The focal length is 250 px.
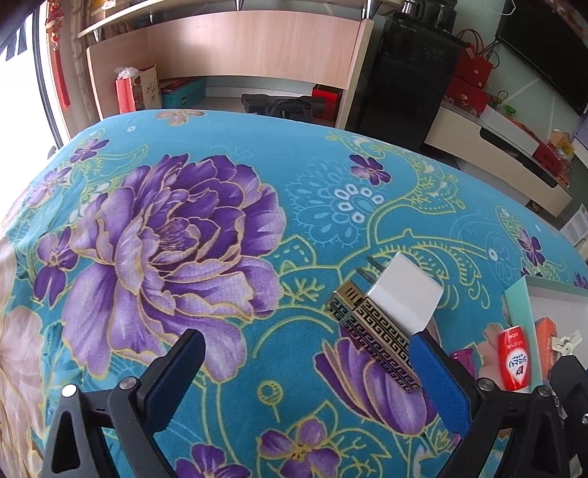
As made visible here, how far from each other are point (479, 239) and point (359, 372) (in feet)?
0.611

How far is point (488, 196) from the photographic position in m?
0.249

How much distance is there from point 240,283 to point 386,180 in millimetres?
169

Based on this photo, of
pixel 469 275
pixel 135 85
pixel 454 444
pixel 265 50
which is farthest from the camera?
pixel 265 50

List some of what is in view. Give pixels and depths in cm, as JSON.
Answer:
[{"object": "teal floral cloth", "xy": [220, 317], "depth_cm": 13.5}]

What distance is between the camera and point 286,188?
8.11 inches

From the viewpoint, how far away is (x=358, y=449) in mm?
94

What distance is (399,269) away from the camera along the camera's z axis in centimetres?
14.3

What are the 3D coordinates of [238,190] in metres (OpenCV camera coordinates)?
(-0.047, -0.041, 0.200)

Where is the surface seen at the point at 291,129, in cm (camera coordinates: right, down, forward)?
(-0.4, -13.1, 27.1)

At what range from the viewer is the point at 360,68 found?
0.636m

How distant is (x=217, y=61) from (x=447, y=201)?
1373mm

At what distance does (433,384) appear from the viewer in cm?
7.3

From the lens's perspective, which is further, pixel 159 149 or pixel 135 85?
pixel 135 85

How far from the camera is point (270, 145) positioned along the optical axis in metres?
0.245

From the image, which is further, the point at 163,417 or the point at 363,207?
the point at 363,207

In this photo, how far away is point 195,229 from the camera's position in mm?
173

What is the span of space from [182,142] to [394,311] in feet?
0.874
